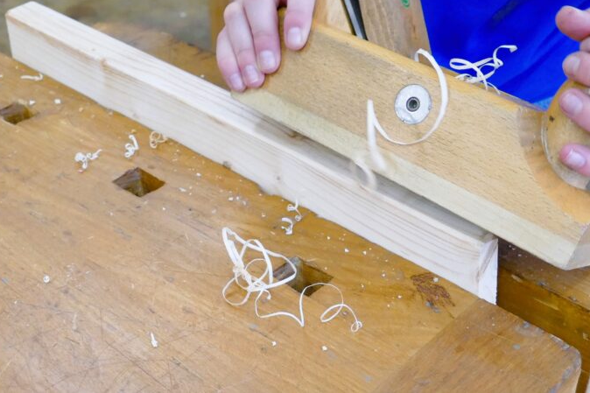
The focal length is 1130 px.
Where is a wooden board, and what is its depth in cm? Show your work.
Pixel: (251, 143)
Endpoints: (7, 17), (495, 272)
Size in pixels = √((495 − 7)² + (272 − 17)²) = 551 px
True size ≈ 33.6 cm
Distance = focal length × true size / size in pixels = 1130 × 33.6 / 551 = 68.9 cm
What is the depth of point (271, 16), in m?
0.651
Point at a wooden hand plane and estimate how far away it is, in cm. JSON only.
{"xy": [466, 142], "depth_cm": 59.6}
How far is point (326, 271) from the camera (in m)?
0.620
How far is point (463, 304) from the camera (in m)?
0.601
